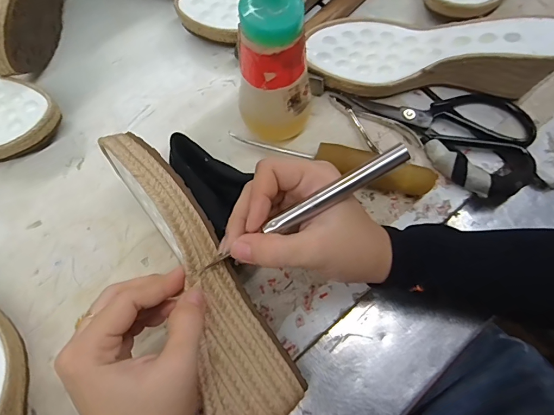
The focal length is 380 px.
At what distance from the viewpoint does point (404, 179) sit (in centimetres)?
32.6

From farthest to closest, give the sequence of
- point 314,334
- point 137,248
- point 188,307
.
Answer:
point 137,248
point 314,334
point 188,307

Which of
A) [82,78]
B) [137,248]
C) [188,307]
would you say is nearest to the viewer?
[188,307]

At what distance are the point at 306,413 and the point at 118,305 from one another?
6.67 inches

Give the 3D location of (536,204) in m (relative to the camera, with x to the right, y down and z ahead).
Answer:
(0.246, -0.002, 0.352)

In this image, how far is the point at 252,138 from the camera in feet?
1.181

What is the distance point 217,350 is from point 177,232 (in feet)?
0.267

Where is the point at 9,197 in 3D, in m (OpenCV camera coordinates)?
(-0.236, -0.009, 0.347)

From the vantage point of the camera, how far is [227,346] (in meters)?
0.253

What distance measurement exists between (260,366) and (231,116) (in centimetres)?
22.8

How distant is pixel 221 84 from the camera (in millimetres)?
387

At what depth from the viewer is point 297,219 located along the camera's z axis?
23.7 centimetres

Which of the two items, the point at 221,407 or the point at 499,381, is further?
the point at 499,381

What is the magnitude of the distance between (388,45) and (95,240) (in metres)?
0.330

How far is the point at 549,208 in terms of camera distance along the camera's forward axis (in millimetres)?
350

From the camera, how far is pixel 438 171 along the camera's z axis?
1.149 ft

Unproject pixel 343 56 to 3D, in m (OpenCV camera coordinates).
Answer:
(0.066, -0.148, 0.374)

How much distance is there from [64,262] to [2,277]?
51mm

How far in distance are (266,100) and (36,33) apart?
0.244 m

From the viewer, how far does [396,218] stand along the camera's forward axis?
33.3 centimetres

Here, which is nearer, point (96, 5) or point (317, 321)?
point (317, 321)

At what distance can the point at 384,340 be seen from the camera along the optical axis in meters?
0.312

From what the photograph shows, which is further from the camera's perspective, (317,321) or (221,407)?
(317,321)
